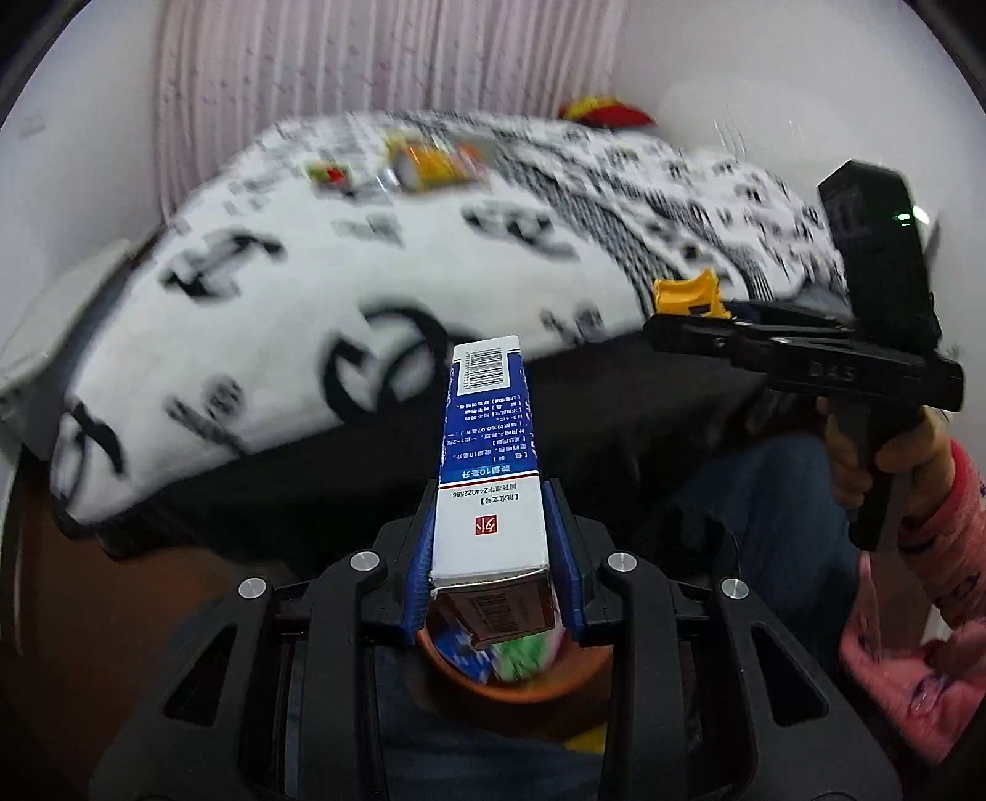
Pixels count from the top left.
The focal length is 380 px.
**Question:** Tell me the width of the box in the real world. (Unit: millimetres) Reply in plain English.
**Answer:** Maybe 29 mm.

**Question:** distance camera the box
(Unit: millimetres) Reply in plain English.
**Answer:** It's roughly 90 mm from the lens.

